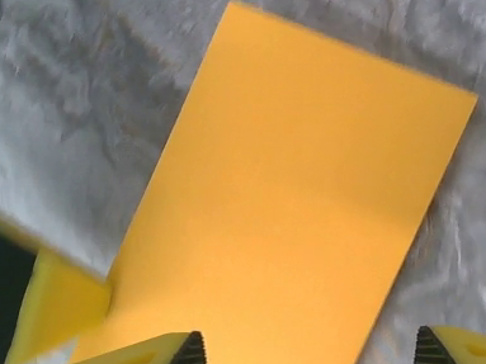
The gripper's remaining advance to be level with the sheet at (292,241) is 3.2 in.
